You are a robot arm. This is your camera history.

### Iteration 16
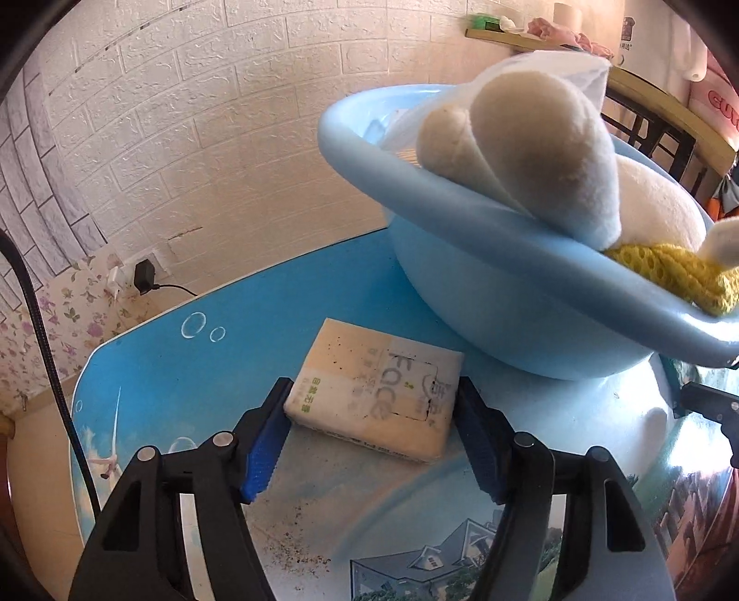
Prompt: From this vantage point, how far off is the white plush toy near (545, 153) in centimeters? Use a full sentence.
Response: The white plush toy near (545, 153) has a depth from the camera of 3.1 cm.

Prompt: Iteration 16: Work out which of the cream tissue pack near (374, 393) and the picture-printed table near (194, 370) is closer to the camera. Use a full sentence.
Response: Of the cream tissue pack near (374, 393) and the picture-printed table near (194, 370), the shallower in depth is the cream tissue pack.


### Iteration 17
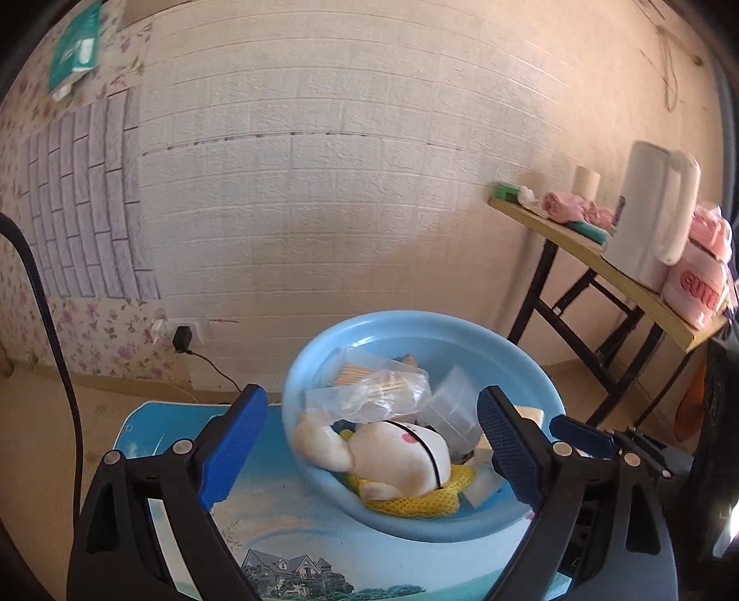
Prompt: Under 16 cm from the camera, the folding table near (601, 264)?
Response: No

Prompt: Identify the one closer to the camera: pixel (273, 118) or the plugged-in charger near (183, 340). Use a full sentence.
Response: When pixel (273, 118) and the plugged-in charger near (183, 340) are compared by distance to the camera, the closer is pixel (273, 118).

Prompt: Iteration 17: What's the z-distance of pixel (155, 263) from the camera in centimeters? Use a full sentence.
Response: From where the picture was taken, pixel (155, 263) is about 57.9 cm away.

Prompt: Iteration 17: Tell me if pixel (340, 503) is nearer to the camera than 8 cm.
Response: No

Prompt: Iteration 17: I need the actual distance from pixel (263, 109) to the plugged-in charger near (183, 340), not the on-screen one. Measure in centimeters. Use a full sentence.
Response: The vector from pixel (263, 109) to the plugged-in charger near (183, 340) has a length of 61.5 cm.

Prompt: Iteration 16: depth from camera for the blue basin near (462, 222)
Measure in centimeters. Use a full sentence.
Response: Seen from the camera, the blue basin near (462, 222) lies at a depth of 4.8 cm.

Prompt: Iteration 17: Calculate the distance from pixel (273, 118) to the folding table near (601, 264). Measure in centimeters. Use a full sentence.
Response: The direct distance between pixel (273, 118) and the folding table near (601, 264) works out to 66.6 cm.

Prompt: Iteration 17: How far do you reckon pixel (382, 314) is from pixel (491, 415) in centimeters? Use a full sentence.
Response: The real-world distance between pixel (382, 314) and pixel (491, 415) is approximately 22.8 cm.

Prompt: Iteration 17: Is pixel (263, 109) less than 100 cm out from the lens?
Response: Yes

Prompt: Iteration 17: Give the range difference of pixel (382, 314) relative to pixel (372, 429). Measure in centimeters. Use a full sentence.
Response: The additional distance from the camera to pixel (382, 314), beyond pixel (372, 429), is 14.3 cm.

